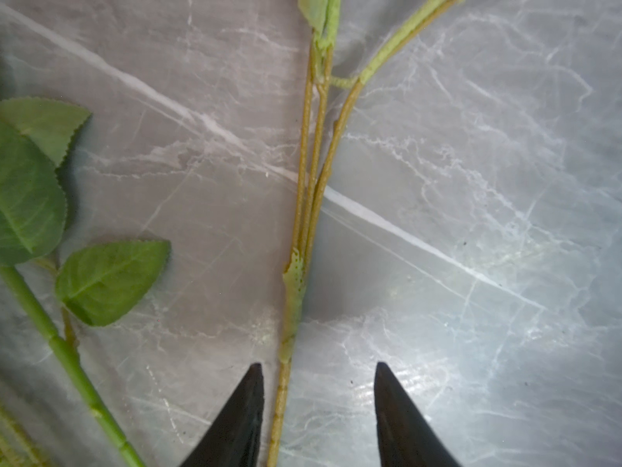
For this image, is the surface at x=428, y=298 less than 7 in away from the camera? yes
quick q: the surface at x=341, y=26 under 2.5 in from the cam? no
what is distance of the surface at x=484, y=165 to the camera 4.3 in
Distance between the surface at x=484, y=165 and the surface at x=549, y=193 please 1.2 in
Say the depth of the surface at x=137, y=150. 4.7 in
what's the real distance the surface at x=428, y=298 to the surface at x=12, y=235 7.0 in
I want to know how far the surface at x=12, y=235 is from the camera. 4.4 in
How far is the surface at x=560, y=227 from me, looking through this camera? 4.3 in
